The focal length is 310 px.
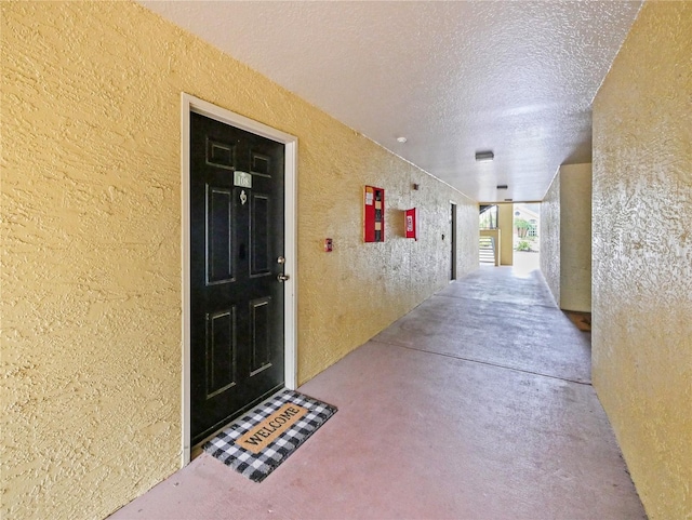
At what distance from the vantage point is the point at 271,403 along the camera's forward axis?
2.20m

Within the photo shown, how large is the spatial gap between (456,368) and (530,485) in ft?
4.32

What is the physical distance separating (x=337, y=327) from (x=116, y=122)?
2211mm

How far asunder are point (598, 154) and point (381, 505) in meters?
2.62

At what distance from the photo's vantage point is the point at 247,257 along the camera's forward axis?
207 cm

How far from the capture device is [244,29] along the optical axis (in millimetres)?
1594

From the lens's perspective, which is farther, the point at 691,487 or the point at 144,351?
the point at 144,351

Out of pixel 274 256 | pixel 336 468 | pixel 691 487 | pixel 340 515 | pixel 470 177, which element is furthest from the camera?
pixel 470 177

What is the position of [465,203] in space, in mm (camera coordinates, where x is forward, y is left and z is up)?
(8250, -3222, 1516)

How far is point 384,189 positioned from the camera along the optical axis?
3.71 meters

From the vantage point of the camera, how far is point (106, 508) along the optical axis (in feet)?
4.38

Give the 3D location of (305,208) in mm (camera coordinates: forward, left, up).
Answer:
(2451, 325, 416)

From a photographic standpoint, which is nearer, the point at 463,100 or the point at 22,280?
the point at 22,280

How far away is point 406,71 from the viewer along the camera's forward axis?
1.98 meters

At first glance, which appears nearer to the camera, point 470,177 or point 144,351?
point 144,351

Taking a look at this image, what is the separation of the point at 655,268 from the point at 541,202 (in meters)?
8.44

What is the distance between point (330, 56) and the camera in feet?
5.97

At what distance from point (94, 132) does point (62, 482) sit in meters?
1.42

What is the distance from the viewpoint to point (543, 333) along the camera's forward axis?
3732mm

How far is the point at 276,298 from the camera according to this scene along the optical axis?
2.31 m

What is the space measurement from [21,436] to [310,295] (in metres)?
1.72

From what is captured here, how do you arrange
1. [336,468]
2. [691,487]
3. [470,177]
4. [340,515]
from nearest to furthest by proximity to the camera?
[691,487] → [340,515] → [336,468] → [470,177]

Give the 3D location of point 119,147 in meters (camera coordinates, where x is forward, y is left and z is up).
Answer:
(1.35, 1.00, 0.50)
